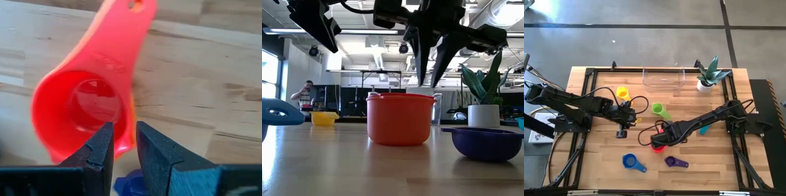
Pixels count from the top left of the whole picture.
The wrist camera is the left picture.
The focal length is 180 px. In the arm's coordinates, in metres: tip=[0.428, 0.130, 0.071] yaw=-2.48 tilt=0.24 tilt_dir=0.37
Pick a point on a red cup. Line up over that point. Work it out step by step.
Red cup: at (87, 111)
Going straight down, the gripper lands at: (131, 115)
Gap right in the image ~ -0.049 m
Gap up in the image ~ -0.015 m (as if seen from straight overhead; perspective puts the point's pixel above the landing spot)
Image right, in the arm's axes = (cos(yaw), sin(yaw)) = (cos(-2.48), sin(-2.48)) = (-0.789, -0.614)
Image up, in the arm's axes = (-sin(yaw), cos(yaw)) = (0.614, -0.789)
Move = gap right * image right + gap up * image up = -0.049 * (-0.789, -0.614) + (-0.015) * (0.614, -0.789) = (0.029, 0.042) m
Target = tip + move = (0.428, 0.130) + (0.029, 0.042) = (0.457, 0.172) m
Length of the move = sqrt(0.029**2 + 0.042**2) = 0.051 m
Already lined up (within 0.02 m)? 0.051 >= 0.02, so no
